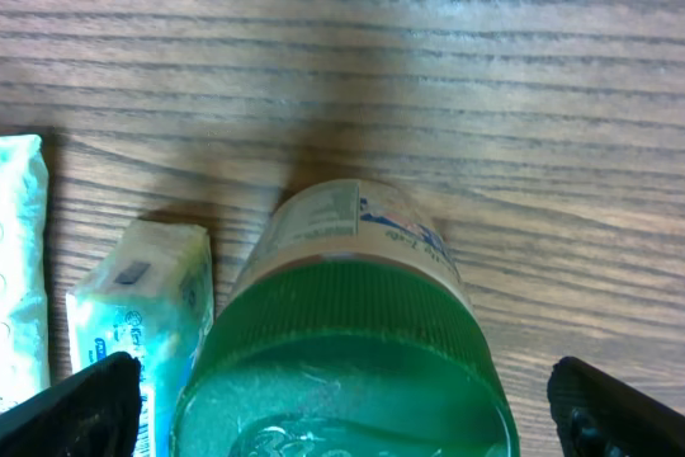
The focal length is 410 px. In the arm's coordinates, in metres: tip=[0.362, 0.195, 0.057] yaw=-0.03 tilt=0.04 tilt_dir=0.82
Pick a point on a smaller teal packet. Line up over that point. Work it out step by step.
Smaller teal packet: pixel (143, 311)
Going straight down, the gripper lands at: (352, 254)
Offset right in the image: about -0.053 m
Offset up in the image: about 0.008 m, after correcting for the viewing angle (in raw pixels, the point is below the landing spot)
Image right, in the arm's axes = (cos(yaw), sin(yaw)) = (cos(-0.03), sin(-0.03)) = (1.000, -0.030)
Image up, in the arm's axes = (-sin(yaw), cos(yaw)) = (0.030, 1.000)
Move = offset right * image right + offset up * image up = -0.053 * (1.000, -0.030) + 0.008 * (0.030, 1.000) = (-0.053, 0.010) m
Target = tip + move = (0.362, 0.195) + (-0.053, 0.010) = (0.309, 0.205) m
Length of the move = sqrt((-0.053)^2 + 0.010^2) = 0.054 m
Lined up before the move (within 0.02 m)? 0.054 >= 0.02, so no
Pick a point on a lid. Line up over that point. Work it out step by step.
Lid: pixel (348, 368)
Going straight down, the gripper lands at: (352, 254)
Offset right in the image: about -0.001 m
Offset up in the image: about 0.021 m, after correcting for the viewing angle (in raw pixels, the point is below the landing spot)
Image right, in the arm's axes = (cos(yaw), sin(yaw)) = (cos(-0.03), sin(-0.03)) = (1.000, -0.030)
Image up, in the arm's axes = (-sin(yaw), cos(yaw)) = (0.030, 1.000)
Move = offset right * image right + offset up * image up = -0.001 * (1.000, -0.030) + 0.021 * (0.030, 1.000) = (0.000, 0.021) m
Target = tip + move = (0.362, 0.195) + (0.000, 0.021) = (0.362, 0.216) m
Length of the move = sqrt(0.000^2 + 0.021^2) = 0.021 m
Lined up before the move (within 0.02 m)? 0.021 >= 0.02, so no
